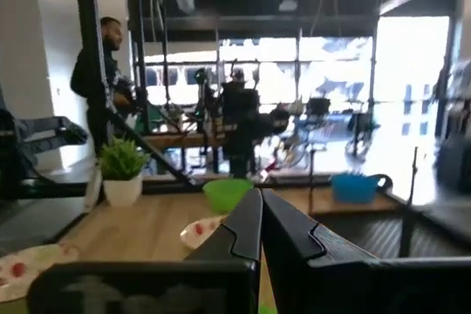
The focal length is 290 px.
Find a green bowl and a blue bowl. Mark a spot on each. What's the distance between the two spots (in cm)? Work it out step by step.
Green bowl: pixel (226, 190), depth ≈ 68.4 cm
Blue bowl: pixel (354, 187), depth ≈ 68.8 cm
Offset across the image ≈ 31.1 cm
Depth offset = 68.8 - 68.4 = 0.4 cm
Straight-line distance = sqrt(offset across the image^2 + depth offset^2) = sqrt(31.1^2 + 0.4^2) = 31.1 cm
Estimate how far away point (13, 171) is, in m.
0.746
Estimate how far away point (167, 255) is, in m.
0.471
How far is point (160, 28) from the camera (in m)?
3.565
